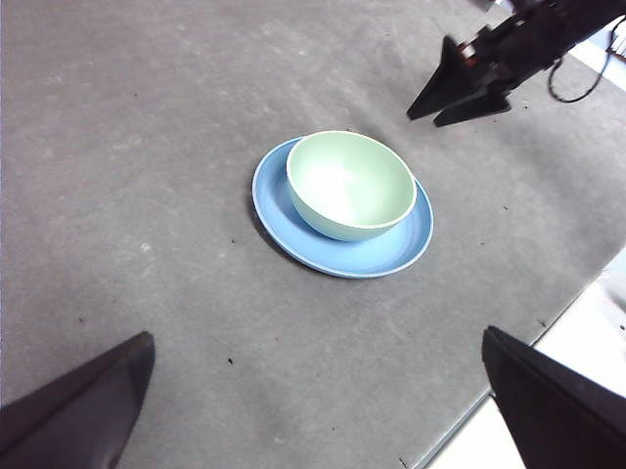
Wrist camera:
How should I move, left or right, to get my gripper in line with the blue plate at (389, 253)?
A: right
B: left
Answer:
A
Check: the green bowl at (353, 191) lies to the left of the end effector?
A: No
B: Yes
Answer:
A
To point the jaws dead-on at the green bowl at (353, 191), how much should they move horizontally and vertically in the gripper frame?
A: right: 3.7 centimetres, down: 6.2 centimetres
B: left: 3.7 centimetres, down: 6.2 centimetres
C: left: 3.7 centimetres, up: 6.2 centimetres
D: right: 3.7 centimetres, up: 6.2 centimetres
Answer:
A
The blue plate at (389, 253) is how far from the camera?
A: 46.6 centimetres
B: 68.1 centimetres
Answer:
A
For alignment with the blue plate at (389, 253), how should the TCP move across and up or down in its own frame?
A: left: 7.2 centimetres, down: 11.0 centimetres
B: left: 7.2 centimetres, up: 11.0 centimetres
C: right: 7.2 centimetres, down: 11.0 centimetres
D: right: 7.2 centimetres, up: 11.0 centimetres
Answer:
C
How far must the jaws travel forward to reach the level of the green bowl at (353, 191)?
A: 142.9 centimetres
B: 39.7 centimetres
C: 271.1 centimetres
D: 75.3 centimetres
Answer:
B
